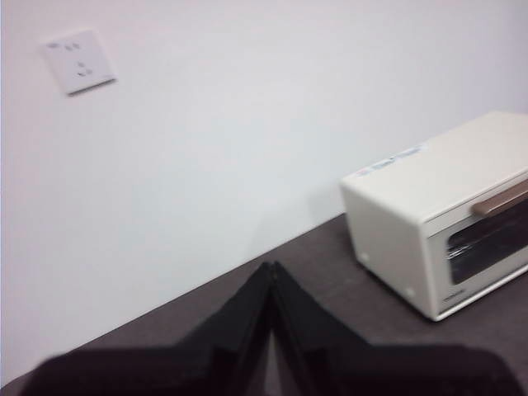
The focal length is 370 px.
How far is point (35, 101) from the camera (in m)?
0.610
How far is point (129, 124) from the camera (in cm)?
67.9
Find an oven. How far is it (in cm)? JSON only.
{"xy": [429, 199], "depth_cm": 50.7}
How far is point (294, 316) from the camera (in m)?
0.091
